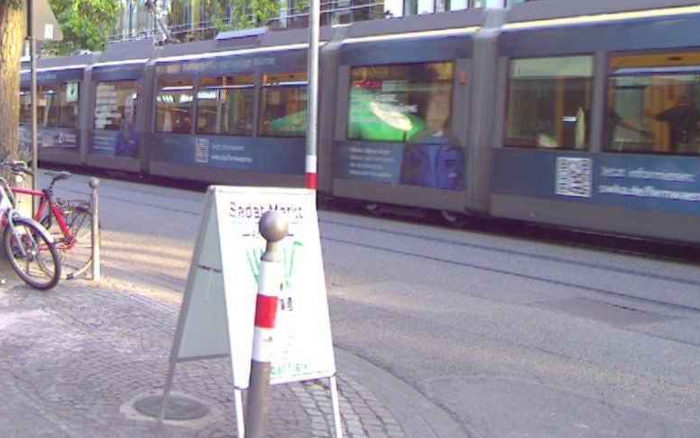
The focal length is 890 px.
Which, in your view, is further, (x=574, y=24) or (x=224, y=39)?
(x=224, y=39)

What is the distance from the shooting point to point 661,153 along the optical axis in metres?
11.9

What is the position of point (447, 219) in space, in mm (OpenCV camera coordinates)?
(1435, -19, 14552)

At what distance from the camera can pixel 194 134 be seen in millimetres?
19318

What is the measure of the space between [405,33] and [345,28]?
1.70 m

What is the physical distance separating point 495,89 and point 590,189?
2031 millimetres

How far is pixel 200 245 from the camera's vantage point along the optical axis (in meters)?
4.35

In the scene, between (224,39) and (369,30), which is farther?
(224,39)

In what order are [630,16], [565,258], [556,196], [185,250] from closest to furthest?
[185,250]
[565,258]
[630,16]
[556,196]

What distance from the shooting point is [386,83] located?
15.1 metres

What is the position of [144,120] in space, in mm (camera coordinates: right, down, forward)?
(-4950, -2262, 21096)

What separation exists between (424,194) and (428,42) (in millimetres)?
2312

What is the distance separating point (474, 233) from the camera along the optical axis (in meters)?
12.8

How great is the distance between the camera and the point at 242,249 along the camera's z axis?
417cm

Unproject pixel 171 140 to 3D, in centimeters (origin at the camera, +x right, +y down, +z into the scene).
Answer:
(-409, -171, 2017)

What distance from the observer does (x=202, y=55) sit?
19.2m

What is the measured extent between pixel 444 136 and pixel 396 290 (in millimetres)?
6140

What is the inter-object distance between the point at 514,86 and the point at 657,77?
2.45 m

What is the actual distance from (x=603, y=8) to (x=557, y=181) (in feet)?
7.43

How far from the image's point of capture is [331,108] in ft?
53.1

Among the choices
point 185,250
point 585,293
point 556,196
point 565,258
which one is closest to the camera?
point 185,250

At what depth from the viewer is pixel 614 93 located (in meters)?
12.3

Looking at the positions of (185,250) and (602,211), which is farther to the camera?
(602,211)
